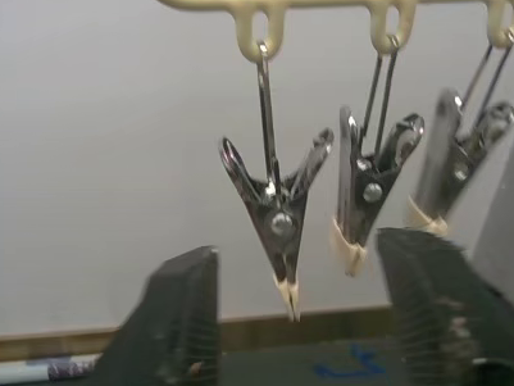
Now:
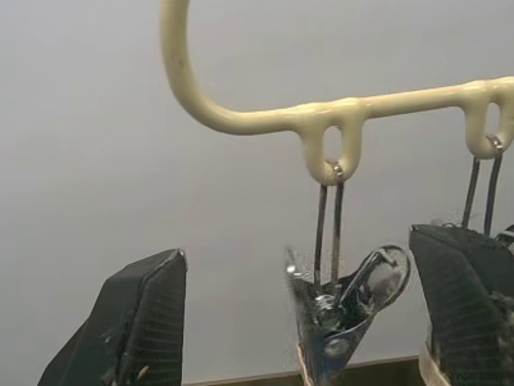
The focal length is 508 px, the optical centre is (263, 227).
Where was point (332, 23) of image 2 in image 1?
out of view
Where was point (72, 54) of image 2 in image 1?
out of view
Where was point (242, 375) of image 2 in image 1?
hidden
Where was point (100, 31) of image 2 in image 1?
out of view
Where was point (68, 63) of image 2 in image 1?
out of view
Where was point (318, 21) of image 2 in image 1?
out of view
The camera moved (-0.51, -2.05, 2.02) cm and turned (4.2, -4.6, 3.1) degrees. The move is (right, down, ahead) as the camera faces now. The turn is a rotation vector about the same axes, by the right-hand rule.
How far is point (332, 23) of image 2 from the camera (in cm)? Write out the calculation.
Same point in image 1: out of view, so can't triangulate
Depth by eye ≈ 60.0 cm
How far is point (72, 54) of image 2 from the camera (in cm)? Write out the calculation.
Same point in image 1: out of view, so can't triangulate
Depth by eye ≈ 58.2 cm
